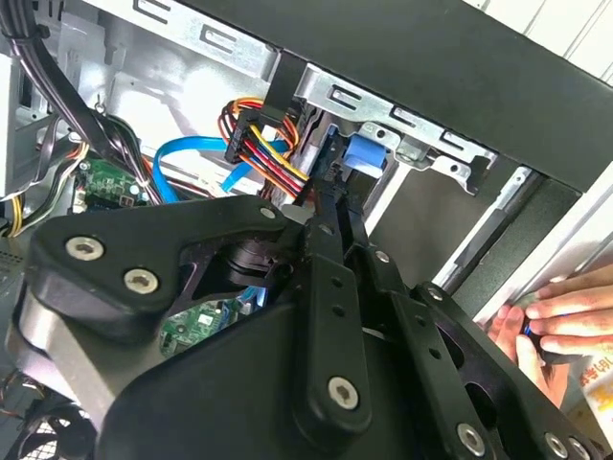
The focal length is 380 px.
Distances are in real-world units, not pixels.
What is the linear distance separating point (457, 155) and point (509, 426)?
9.7 cm

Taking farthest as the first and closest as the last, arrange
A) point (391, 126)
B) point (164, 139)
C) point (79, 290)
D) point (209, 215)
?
point (164, 139) > point (391, 126) > point (209, 215) > point (79, 290)

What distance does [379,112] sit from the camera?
0.452 ft

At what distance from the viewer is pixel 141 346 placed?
0.069 metres

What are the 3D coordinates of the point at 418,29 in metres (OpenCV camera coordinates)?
(0.037, -0.064, 0.122)

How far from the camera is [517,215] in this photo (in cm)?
15.5

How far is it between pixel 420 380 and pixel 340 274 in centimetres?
3.1

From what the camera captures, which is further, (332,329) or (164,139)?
(164,139)

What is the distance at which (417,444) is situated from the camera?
0.068 metres

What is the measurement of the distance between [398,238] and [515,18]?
7.23 inches

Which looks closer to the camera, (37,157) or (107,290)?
(107,290)

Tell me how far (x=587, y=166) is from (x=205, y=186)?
0.219 meters

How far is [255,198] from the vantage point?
116mm

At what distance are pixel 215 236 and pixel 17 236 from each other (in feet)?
1.082

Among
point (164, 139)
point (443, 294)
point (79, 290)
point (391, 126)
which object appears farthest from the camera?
point (164, 139)

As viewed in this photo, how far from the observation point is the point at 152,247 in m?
0.078

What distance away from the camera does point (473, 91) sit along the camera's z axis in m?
0.131

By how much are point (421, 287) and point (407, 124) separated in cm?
6.0

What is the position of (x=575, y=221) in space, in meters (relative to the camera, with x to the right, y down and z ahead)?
(0.259, -0.006, 0.360)

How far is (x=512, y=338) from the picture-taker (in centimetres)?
38.6

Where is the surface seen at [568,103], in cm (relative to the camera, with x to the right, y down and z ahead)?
(9.3, -4.4, 13.3)

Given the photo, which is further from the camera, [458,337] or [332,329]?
[458,337]

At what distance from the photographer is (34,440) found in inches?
12.93
